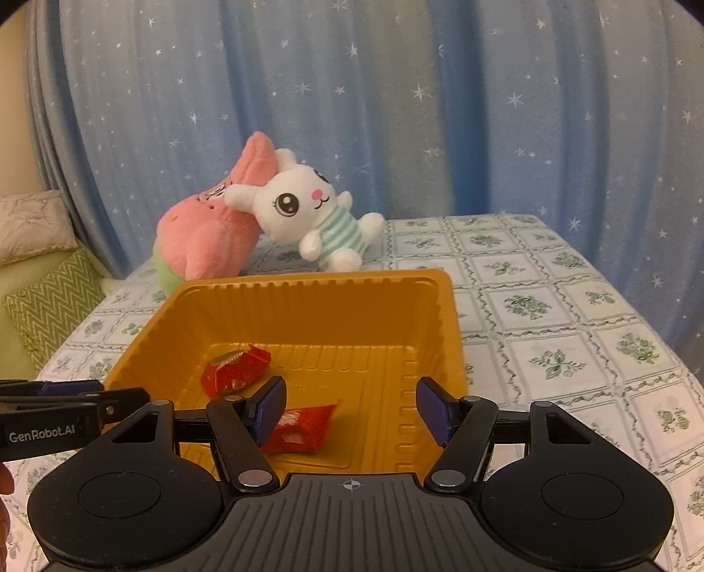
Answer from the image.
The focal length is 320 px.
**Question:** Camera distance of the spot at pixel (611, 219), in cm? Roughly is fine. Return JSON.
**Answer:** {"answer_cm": 51}

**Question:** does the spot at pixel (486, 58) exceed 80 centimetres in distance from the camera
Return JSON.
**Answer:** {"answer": false}

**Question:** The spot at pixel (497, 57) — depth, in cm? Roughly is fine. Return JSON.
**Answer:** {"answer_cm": 42}

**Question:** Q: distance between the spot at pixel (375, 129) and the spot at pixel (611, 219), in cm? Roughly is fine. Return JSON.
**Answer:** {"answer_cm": 52}

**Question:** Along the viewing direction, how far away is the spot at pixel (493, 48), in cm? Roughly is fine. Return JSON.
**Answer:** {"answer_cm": 41}

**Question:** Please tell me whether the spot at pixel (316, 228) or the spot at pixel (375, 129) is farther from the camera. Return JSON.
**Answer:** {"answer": "spot at pixel (375, 129)"}

